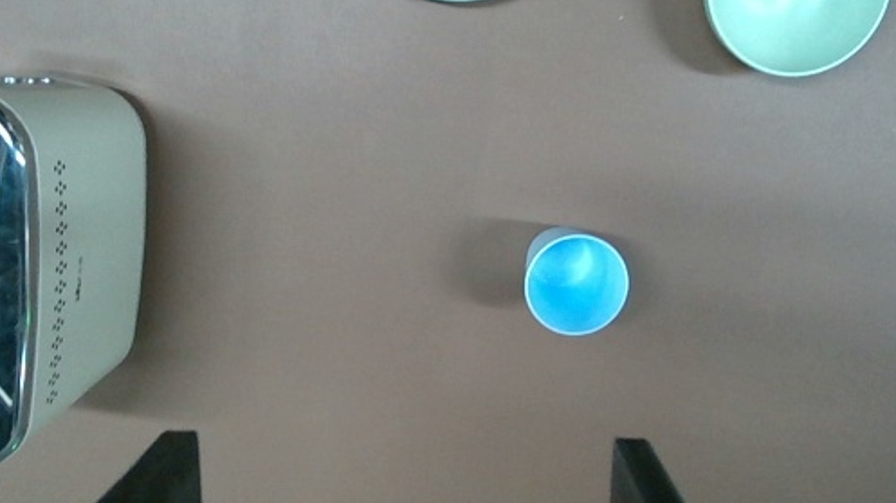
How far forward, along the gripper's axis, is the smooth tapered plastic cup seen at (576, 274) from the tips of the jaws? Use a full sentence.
Moving straight along its axis, the tool tip reaches the level of the smooth tapered plastic cup seen at (576, 274) after 16.5 inches.
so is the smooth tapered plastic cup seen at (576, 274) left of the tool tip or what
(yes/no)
no
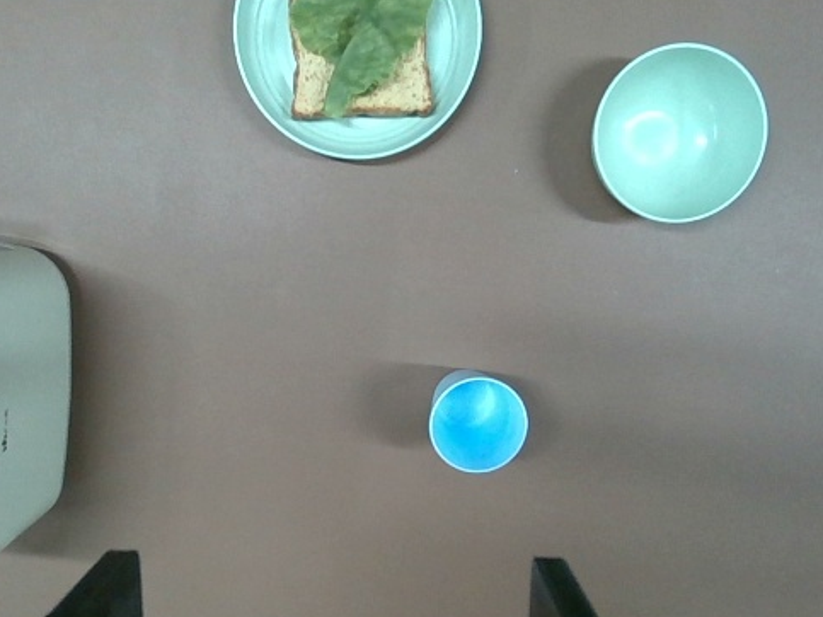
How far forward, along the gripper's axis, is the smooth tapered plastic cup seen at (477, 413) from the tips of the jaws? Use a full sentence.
Moving straight along its axis, the tool tip reaches the level of the smooth tapered plastic cup seen at (477, 413) after 16.4 inches.
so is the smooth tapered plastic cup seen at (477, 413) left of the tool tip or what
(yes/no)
no
